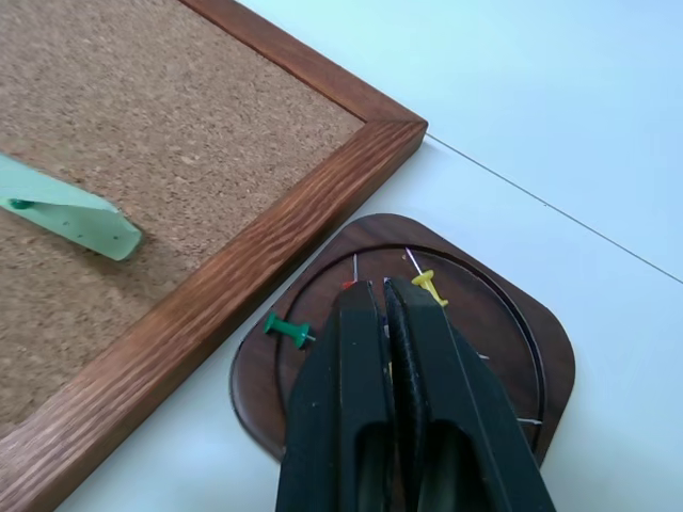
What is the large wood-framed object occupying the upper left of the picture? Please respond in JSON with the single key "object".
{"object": "corkboard"}
Check which of the spot at (425, 132) and the green pushpin seen at (286, 330) is farther from the camera.
The spot at (425, 132).
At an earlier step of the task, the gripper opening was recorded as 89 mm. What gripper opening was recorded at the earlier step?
The recorded gripper opening was 89 mm.
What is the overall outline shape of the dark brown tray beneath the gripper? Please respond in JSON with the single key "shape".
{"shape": "rounded square"}
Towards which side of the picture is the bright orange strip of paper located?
Left side, but it is pale green.
